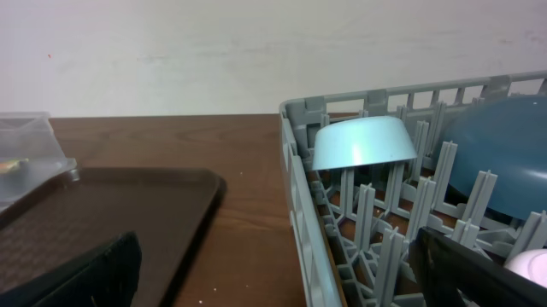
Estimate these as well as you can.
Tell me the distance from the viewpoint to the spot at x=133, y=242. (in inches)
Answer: 3.6 inches.
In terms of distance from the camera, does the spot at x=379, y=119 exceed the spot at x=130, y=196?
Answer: No.
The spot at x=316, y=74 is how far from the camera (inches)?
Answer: 22.4 inches.
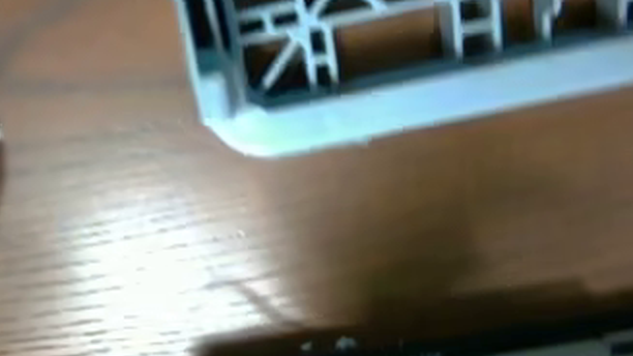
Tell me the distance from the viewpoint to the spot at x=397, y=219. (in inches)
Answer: 11.9 inches.
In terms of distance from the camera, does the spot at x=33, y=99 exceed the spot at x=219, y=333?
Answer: No.
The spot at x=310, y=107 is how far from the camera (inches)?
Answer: 9.9 inches.
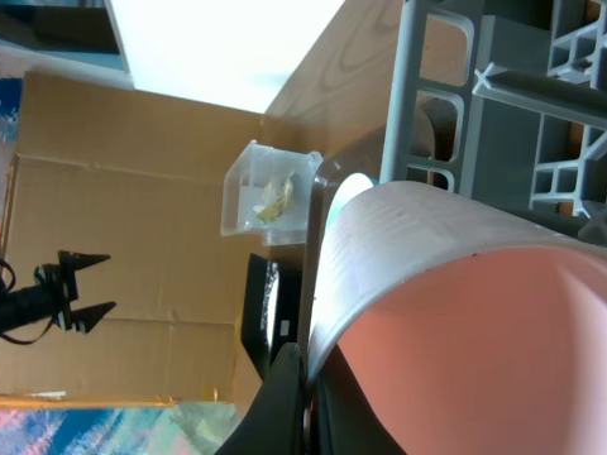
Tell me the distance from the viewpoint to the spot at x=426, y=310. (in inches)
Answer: 5.7 inches.
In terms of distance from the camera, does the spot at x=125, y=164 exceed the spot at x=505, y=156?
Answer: Yes.
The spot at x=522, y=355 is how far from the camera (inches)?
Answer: 5.0 inches.
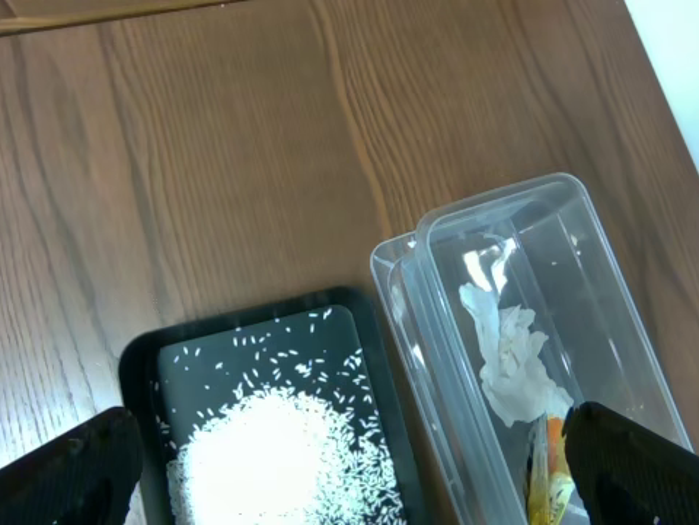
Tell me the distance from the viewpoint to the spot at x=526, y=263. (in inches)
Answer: 16.5 inches.
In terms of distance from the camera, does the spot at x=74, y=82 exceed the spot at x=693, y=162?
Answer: No.
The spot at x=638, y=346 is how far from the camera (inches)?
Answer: 13.2 inches.
